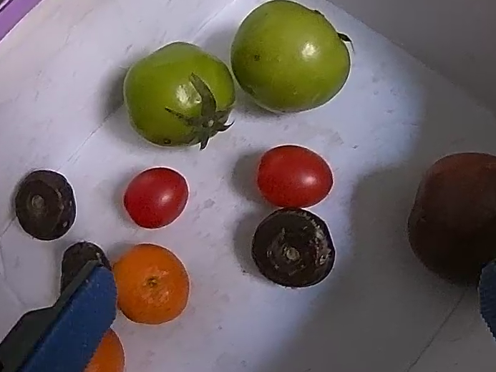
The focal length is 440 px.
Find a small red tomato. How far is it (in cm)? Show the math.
Position in the image: (295, 175)
Opposite edges: (256, 175), (332, 175)
Size in the image = 332 - 256 = 76 px
True size ≈ 3.7 cm
Distance from the camera = focal length * true size / size in the image = 440 * 3.7 / 76 = 21.4 cm
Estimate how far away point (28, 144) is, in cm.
21.1
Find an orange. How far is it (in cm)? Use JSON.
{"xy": [152, 279], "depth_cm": 18.8}
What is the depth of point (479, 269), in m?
0.18
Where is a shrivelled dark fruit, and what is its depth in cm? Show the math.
Position in the image: (295, 253)
Opposite edges: (252, 247), (333, 247)
Size in the image = 333 - 252 = 81 px
True size ≈ 3.9 cm
Distance from the camera = focal length * true size / size in the image = 440 * 3.9 / 81 = 21.2 cm
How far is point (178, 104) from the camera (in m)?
0.20
